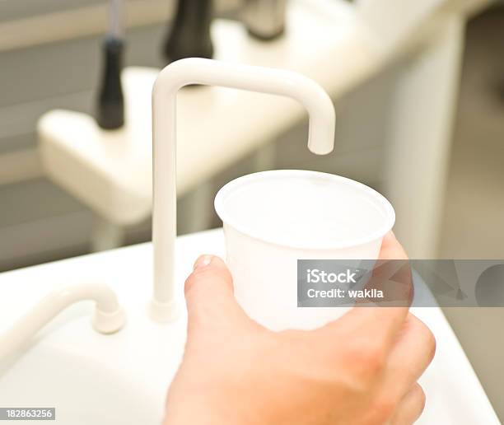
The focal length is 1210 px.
Please estimate the real-world length of the cup rim, taking its longest visible dimension.
A) 3 centimeters
B) 7 centimeters
C) 16 centimeters
B) 7 centimeters
Edge to edge, how wide is the white plastic cup?
A) 7 centimeters
B) 10 centimeters
A) 7 centimeters
What is the maximum extent of the white pipe at column 167, row 144?
A) 6 centimeters
B) 11 centimeters
C) 3 centimeters
B) 11 centimeters
Estimate the true distance between the cup rim at column 301, row 173 and the white plastic cup at column 294, row 235. Report lengths in cm. Roughly is fine.
3 centimeters
